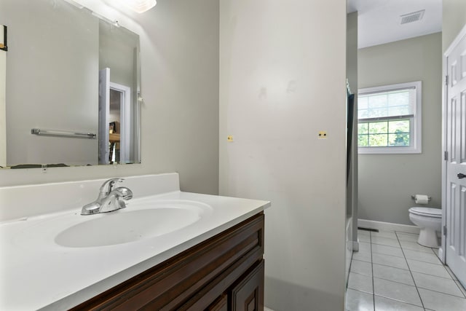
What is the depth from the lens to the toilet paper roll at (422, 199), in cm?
301.2
